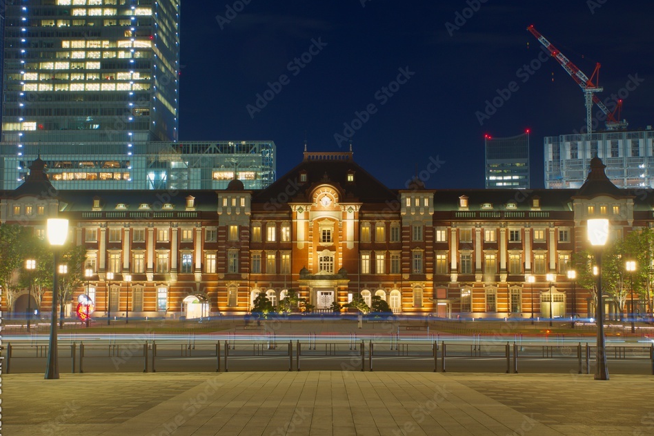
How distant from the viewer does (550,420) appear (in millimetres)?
16718

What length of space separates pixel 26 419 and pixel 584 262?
66.5 m

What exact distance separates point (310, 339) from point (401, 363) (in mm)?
15147

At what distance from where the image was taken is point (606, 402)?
63.6 ft

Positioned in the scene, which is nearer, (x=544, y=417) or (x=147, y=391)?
(x=544, y=417)

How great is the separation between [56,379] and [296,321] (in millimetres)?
47640

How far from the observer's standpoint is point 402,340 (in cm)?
4477

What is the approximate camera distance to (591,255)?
73.2m

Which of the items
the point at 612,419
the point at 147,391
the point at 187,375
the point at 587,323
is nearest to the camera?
the point at 612,419

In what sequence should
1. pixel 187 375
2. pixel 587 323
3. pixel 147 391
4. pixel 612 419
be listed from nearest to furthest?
1. pixel 612 419
2. pixel 147 391
3. pixel 187 375
4. pixel 587 323

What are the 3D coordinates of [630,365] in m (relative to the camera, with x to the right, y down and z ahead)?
(12.89, 6.28, 31.31)

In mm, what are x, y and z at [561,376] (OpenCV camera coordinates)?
(8182, 5532, 25786)

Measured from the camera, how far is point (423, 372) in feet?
90.0

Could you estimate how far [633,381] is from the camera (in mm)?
24194

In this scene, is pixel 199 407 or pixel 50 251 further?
pixel 50 251

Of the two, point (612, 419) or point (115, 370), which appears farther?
point (115, 370)

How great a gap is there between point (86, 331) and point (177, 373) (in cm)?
2965

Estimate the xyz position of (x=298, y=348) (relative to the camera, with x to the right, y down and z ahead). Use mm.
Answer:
(-1069, 4858, 27557)

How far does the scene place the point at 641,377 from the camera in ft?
84.4

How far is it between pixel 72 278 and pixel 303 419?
58085mm

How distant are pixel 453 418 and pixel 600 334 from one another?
35.9 feet

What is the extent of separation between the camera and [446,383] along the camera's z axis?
23.3 m

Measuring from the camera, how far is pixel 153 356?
26693 mm
